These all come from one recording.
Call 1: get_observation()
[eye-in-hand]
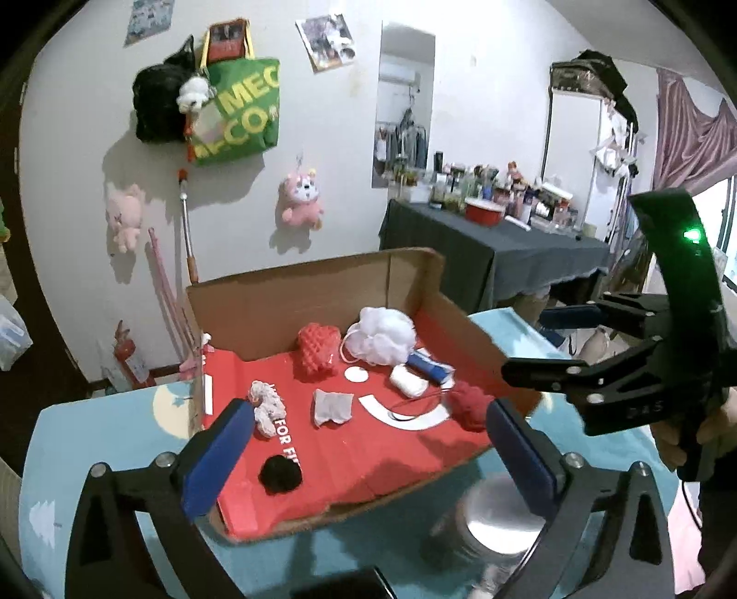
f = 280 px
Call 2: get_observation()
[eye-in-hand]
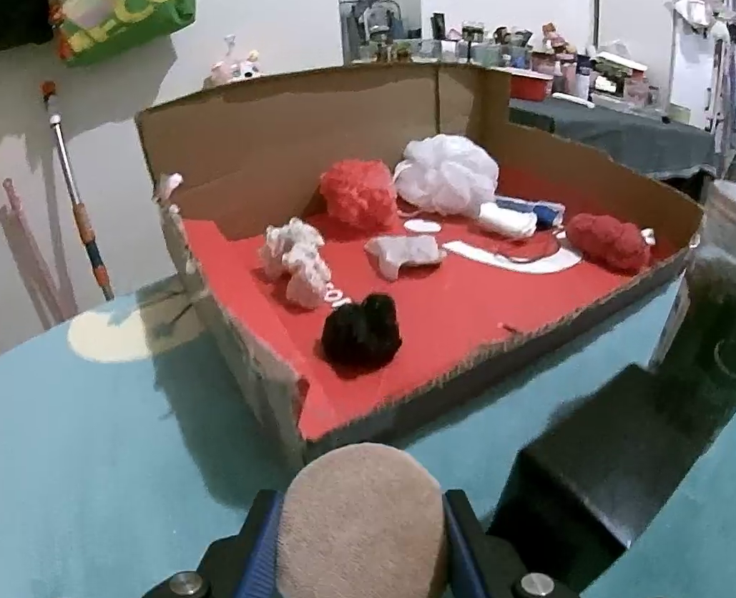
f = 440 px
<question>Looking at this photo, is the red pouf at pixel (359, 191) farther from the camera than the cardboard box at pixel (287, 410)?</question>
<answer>Yes</answer>
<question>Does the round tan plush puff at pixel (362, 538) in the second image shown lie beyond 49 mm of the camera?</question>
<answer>Yes</answer>
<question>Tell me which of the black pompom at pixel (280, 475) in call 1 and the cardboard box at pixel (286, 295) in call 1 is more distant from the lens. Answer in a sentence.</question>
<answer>The cardboard box is further.</answer>
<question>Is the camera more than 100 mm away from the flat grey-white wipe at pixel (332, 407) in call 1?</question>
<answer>Yes</answer>
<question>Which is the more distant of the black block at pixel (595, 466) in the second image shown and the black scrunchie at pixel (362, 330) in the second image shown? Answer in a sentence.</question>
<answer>It's the black scrunchie.</answer>
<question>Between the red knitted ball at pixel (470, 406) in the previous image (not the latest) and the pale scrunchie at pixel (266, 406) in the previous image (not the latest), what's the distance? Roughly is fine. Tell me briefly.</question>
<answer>Around 232 mm.</answer>
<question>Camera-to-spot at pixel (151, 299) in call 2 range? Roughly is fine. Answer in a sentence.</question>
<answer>I'd say 305 mm.</answer>
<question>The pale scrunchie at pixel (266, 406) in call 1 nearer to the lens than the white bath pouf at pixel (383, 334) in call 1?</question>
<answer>Yes</answer>
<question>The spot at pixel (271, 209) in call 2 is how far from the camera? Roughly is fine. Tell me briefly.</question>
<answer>Somewhere near 371 mm.</answer>
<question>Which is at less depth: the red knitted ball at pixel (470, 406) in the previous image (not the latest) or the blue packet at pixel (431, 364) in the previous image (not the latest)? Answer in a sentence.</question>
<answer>The red knitted ball is closer to the camera.</answer>
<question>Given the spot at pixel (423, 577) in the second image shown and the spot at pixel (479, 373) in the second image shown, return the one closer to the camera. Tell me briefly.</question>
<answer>The spot at pixel (423, 577) in the second image shown.</answer>
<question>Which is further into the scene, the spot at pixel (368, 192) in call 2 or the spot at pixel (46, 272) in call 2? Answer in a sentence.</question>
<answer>My answer is the spot at pixel (46, 272) in call 2.</answer>
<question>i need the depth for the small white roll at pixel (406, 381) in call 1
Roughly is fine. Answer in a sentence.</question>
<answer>I'd say 348 mm.</answer>
